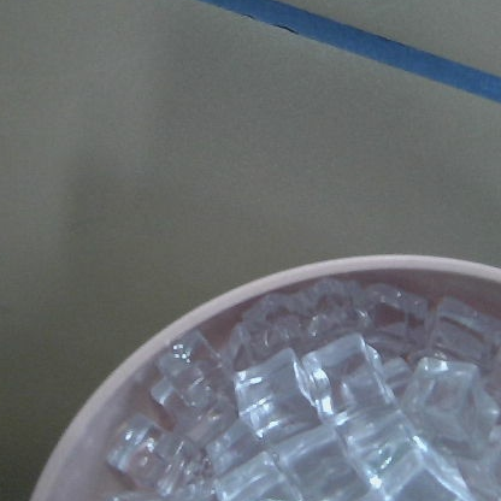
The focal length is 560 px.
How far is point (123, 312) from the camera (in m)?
0.240
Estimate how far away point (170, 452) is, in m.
0.198
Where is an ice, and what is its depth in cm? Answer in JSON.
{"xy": [446, 402], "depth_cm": 18.6}
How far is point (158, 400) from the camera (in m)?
0.199
